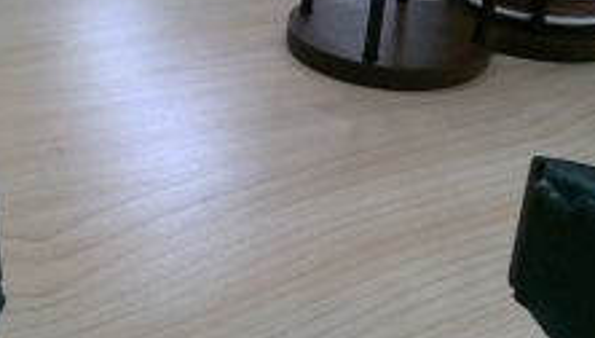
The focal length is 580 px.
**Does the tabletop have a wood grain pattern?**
Yes, wavy wood grain lines run across the tabletop.

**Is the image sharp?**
No, the image looks soft and somewhat blurry.

**What's the depth to pixel (250, 323), in millimetres?**
166 mm.

**Taking depth into account, what's the distance between the point at (384, 38) and pixel (349, 140), in millimetres?**
86 mm.

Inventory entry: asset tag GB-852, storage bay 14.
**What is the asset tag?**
The asset tag is GB-852.

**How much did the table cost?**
I can't tell the table's price from a photo.

**Checking: how far is the point at (384, 38) from my camera right now, in millimetres?**
314 mm.

